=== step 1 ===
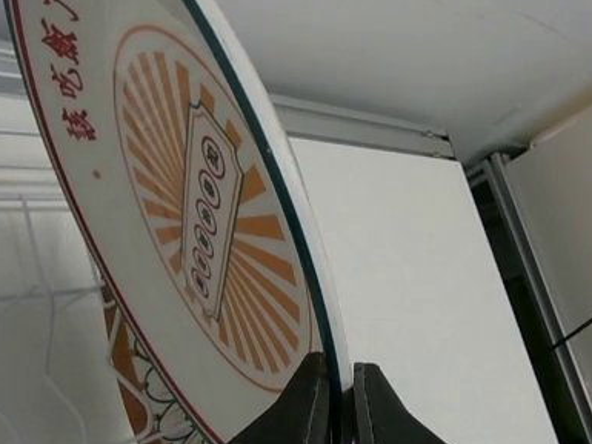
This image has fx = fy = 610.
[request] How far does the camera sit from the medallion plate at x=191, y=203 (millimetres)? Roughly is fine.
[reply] About 207 mm from the camera.
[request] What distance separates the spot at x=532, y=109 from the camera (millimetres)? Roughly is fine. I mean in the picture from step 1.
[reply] 838 mm, roughly.
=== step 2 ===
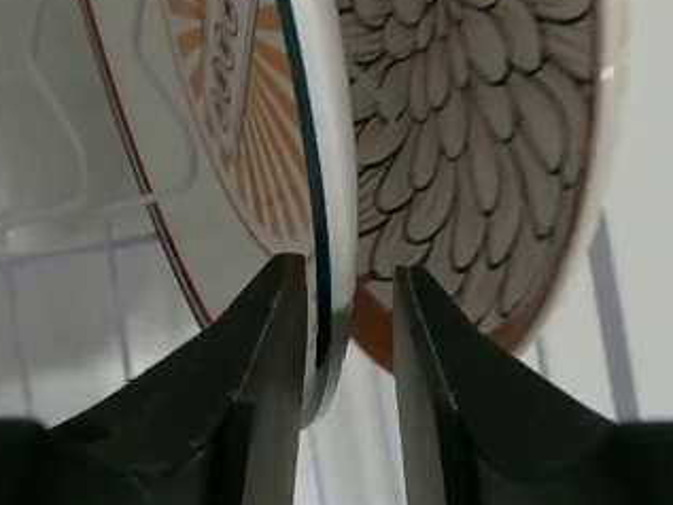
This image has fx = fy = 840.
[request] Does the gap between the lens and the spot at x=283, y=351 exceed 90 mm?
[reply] Yes.
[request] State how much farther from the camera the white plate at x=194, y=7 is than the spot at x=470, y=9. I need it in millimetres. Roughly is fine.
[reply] By about 34 mm.
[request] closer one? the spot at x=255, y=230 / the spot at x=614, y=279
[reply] The spot at x=255, y=230, it seems.
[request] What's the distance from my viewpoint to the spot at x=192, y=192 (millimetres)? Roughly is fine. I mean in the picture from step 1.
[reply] 204 mm or so.
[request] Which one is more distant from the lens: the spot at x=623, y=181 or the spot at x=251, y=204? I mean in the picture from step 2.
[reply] The spot at x=623, y=181 is deeper.
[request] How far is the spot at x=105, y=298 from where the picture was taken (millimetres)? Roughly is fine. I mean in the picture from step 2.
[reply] About 296 mm.
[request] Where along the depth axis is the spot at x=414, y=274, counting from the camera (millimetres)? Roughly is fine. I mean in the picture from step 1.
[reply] Depth: 594 mm.
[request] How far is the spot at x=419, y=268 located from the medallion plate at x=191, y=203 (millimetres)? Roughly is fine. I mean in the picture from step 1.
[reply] Best guess: 428 mm.
